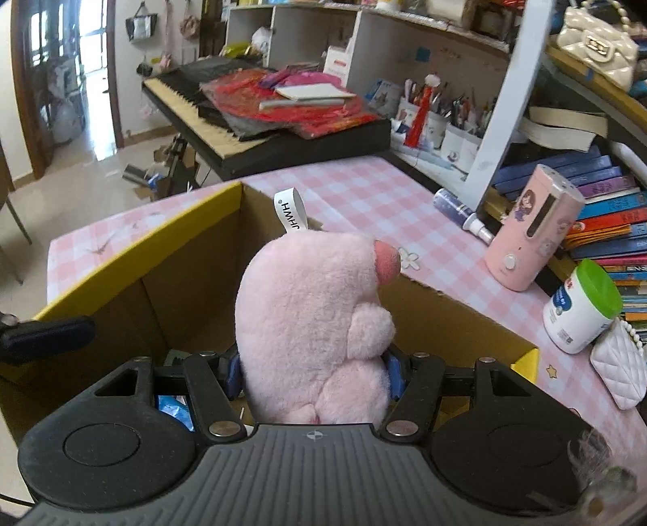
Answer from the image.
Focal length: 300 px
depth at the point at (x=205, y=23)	63.3 inches.
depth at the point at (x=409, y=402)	2.6 inches.
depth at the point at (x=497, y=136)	14.2 inches.
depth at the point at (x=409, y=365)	3.8 inches.
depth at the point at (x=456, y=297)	13.1 inches.
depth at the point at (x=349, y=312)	4.1 inches.
